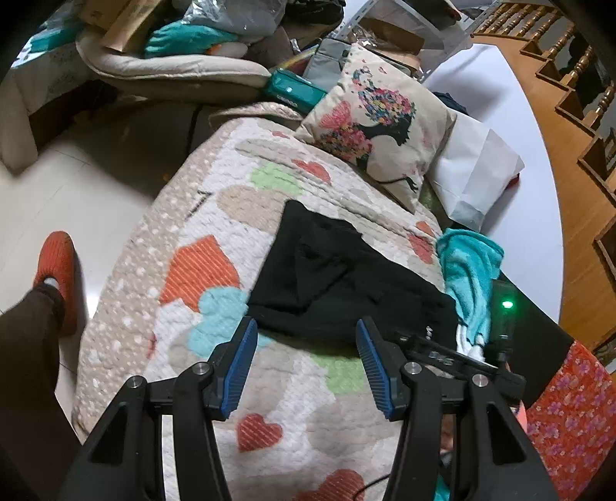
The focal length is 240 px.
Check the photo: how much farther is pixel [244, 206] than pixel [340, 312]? My estimate is 0.042 m.
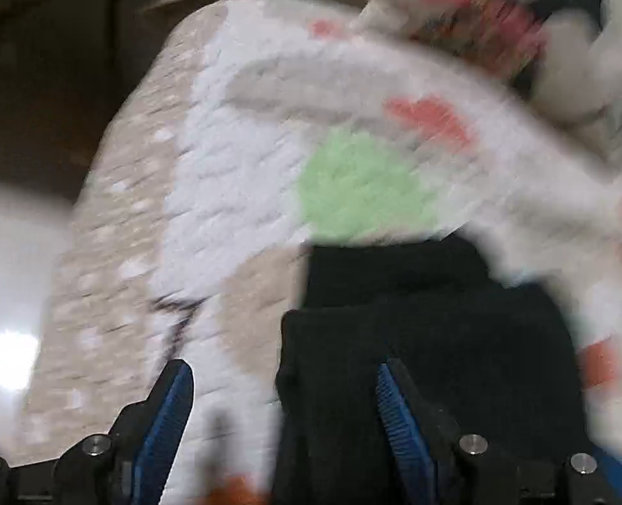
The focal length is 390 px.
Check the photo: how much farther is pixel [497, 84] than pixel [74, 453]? My estimate is 0.283 m.
